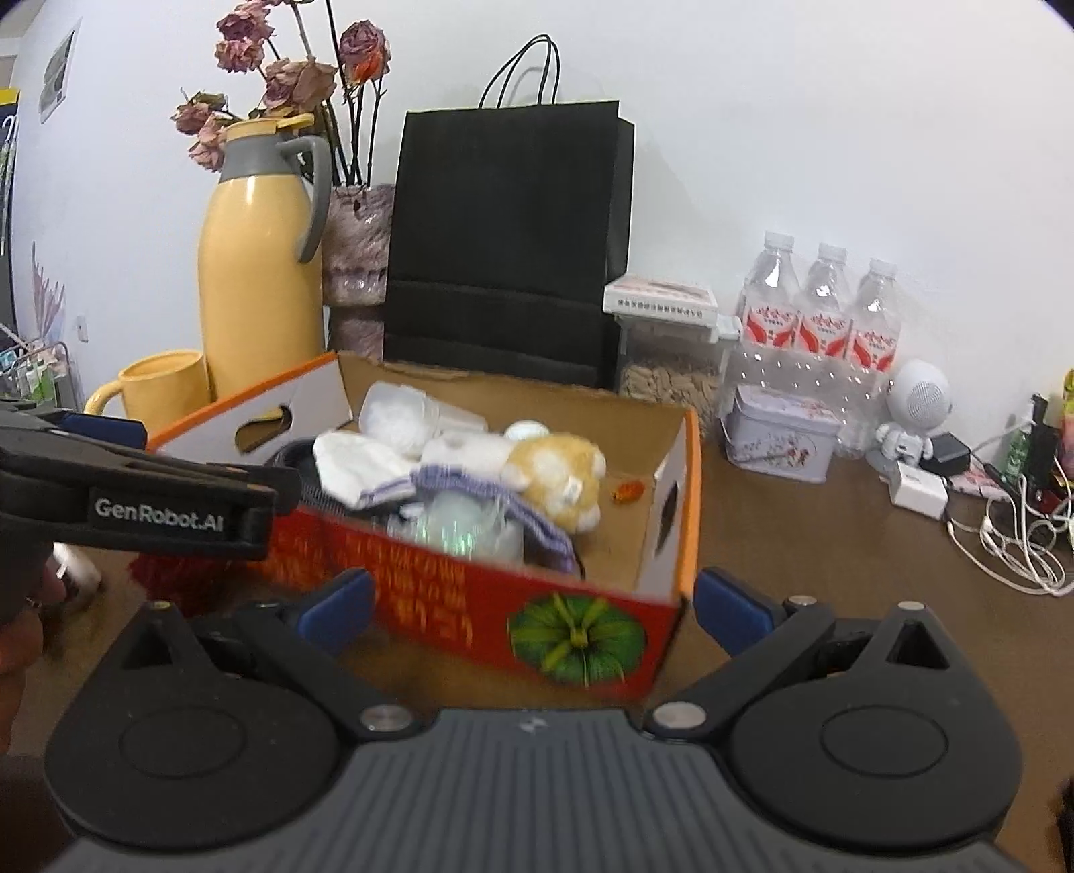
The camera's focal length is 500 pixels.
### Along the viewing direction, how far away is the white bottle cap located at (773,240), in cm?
44.9

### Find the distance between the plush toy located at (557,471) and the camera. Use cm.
25.8

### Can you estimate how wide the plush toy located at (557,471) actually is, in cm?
5.3

